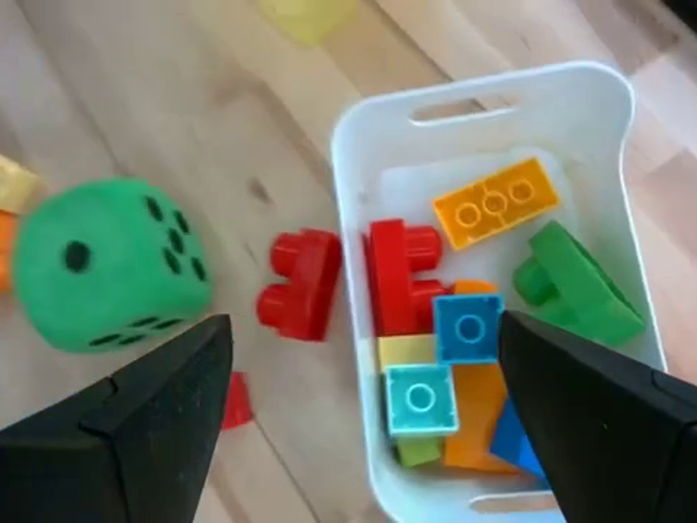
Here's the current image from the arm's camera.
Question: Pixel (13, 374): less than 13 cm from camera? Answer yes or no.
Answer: no

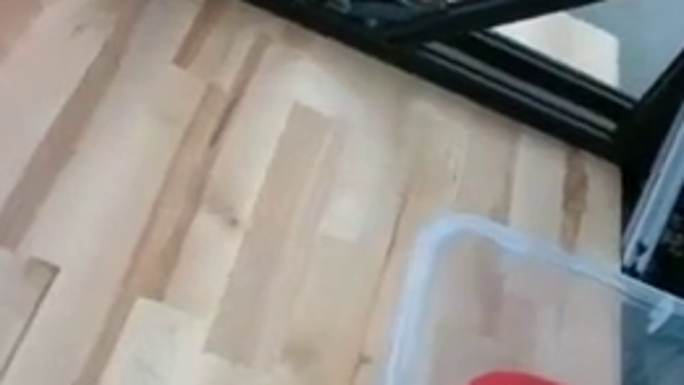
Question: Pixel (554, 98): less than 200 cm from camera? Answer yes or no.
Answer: yes

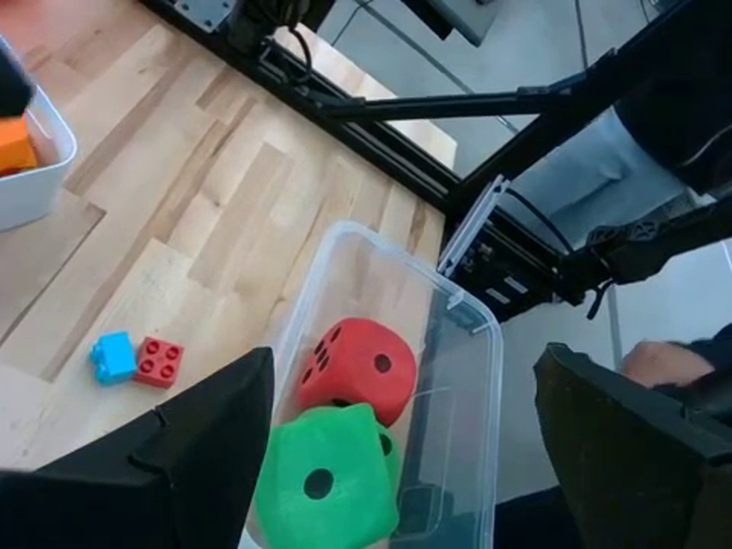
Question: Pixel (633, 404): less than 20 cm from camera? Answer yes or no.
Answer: yes

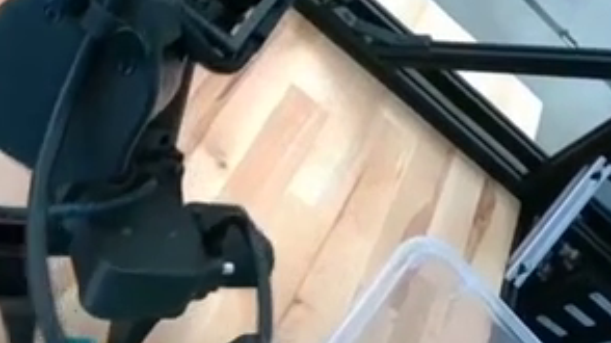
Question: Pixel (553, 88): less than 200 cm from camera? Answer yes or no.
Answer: yes

